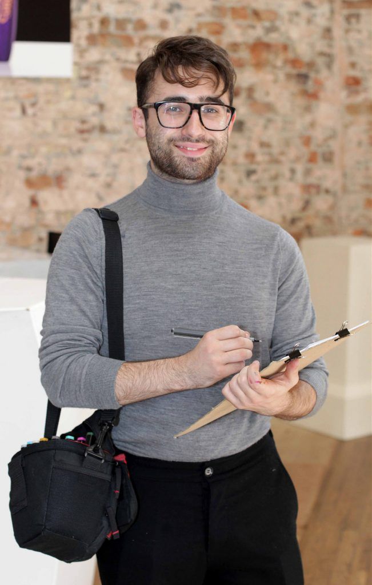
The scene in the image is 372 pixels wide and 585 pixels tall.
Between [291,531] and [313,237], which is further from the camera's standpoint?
[313,237]

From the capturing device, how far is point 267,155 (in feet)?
16.1

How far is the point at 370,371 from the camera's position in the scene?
4.55 meters

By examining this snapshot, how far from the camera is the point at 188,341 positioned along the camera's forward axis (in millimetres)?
1494

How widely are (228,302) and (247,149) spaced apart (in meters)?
3.50

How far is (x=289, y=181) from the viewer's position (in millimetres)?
4988

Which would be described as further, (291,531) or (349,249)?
(349,249)

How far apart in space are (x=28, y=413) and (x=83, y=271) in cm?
57

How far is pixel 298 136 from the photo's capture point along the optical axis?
495cm

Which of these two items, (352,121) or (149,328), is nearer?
(149,328)

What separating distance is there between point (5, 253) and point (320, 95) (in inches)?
97.8

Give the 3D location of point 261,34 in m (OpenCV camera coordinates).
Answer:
(0.51, -1.74, 4.74)

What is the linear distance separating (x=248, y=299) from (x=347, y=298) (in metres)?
3.03

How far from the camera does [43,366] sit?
1.40 meters

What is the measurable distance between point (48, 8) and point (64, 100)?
1.85 ft

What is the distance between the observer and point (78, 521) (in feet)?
4.39

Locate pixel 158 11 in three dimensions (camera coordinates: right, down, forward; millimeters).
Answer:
(-177, -1812, 4535)

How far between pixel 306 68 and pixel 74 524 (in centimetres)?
422

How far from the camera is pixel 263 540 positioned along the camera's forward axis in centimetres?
151

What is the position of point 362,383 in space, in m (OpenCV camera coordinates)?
(1.14, 0.58, 4.54)

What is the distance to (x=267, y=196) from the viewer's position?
494 cm
